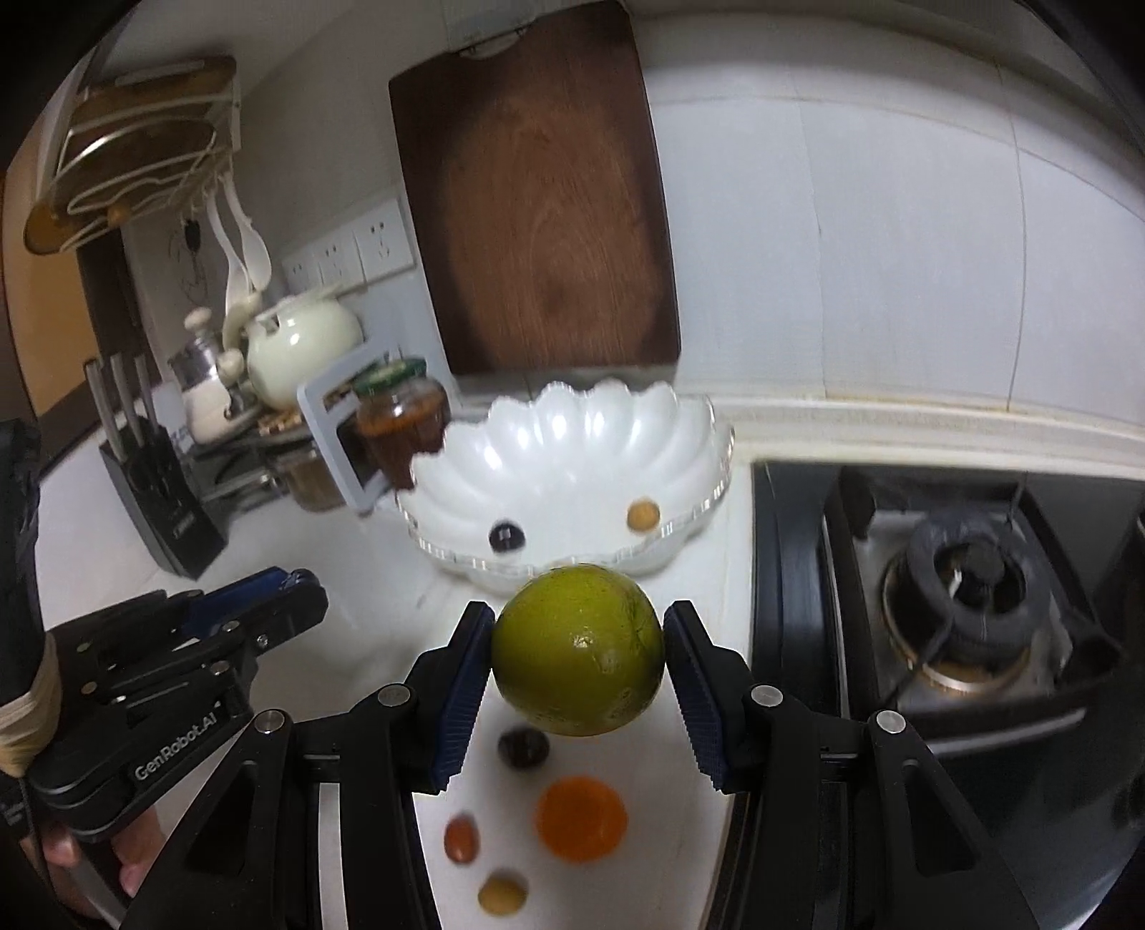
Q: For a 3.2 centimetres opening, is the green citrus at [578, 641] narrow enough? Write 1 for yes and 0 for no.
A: 0
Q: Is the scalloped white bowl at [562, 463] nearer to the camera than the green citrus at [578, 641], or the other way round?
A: green citrus
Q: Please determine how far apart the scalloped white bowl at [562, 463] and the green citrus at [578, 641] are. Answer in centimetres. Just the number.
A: 36.4
